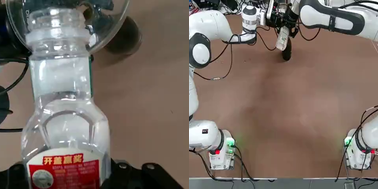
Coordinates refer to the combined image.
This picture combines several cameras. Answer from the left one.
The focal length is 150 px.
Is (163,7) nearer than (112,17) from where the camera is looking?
No

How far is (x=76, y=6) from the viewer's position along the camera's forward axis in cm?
12.5

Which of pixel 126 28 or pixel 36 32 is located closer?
pixel 36 32

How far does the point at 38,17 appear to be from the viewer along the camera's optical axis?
0.105m

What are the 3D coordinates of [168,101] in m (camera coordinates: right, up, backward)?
(0.219, -0.022, -0.467)

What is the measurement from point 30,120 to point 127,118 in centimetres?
44.6

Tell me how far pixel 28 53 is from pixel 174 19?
1.294 feet

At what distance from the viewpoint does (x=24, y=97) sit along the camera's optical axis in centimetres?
66.3

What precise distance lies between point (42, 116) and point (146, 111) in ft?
1.447

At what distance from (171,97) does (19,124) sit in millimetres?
656

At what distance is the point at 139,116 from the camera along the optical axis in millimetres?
507

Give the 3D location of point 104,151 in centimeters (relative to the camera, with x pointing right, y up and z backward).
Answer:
(0.7, -3.9, -10.5)

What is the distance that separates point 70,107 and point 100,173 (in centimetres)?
4.8

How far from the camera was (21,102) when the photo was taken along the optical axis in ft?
2.223

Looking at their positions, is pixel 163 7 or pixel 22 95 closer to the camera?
pixel 163 7

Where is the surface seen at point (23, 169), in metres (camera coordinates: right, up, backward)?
(-0.048, -0.052, -0.100)

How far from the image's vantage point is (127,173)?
109 millimetres

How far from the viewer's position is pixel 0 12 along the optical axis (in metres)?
0.179

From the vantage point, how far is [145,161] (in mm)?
538

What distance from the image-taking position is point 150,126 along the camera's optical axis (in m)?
0.503

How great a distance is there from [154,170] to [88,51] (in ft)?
0.376

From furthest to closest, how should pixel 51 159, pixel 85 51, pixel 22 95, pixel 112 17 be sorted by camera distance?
1. pixel 22 95
2. pixel 112 17
3. pixel 85 51
4. pixel 51 159

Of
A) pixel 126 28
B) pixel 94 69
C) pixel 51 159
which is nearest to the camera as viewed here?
pixel 51 159
